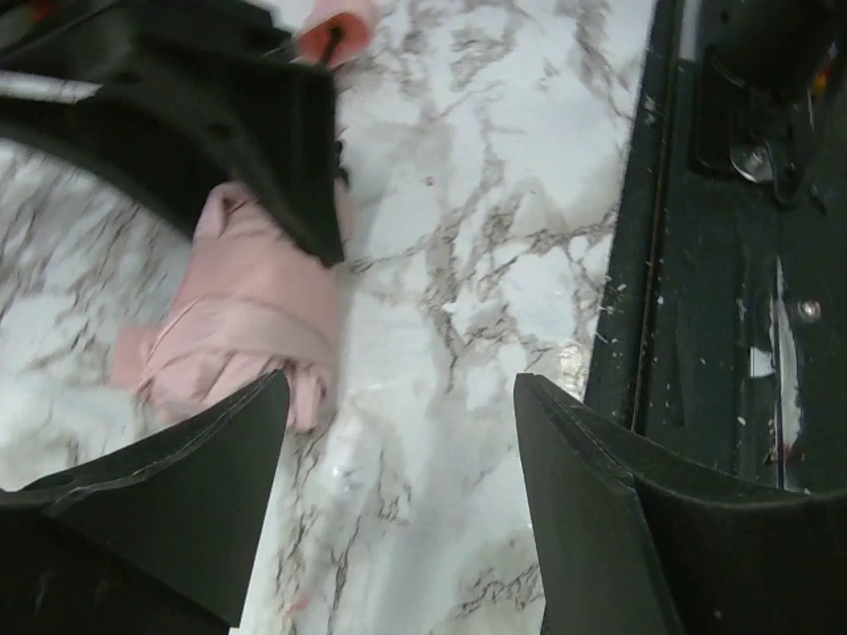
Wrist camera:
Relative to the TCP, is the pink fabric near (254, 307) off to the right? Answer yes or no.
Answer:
no
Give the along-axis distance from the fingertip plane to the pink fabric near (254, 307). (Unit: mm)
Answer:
49 millimeters
